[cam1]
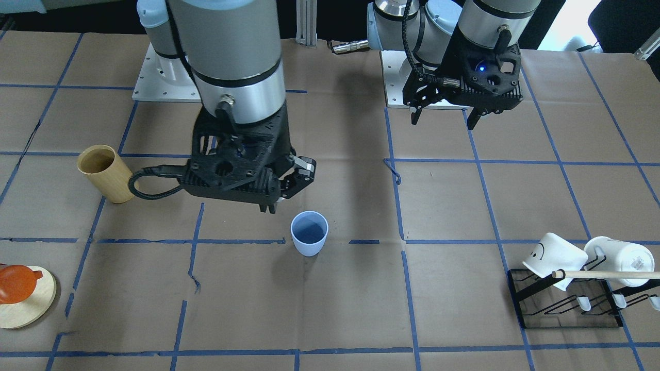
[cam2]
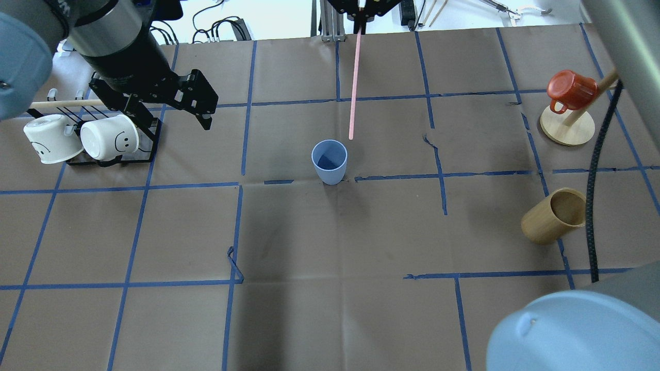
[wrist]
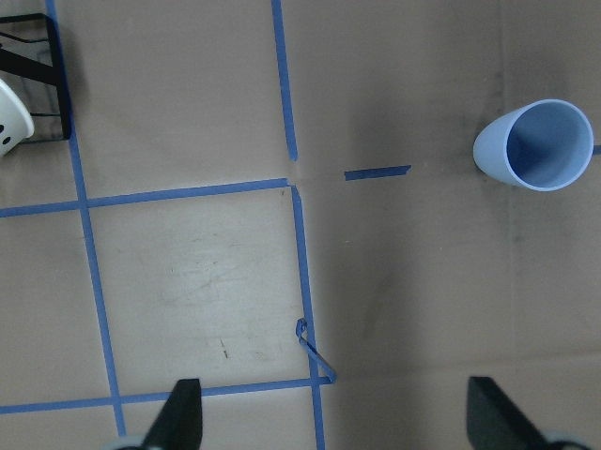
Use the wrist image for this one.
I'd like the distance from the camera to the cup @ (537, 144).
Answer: 445 mm
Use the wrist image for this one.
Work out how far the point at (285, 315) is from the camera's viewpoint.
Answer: 507 mm
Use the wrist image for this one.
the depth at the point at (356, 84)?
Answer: 470 mm
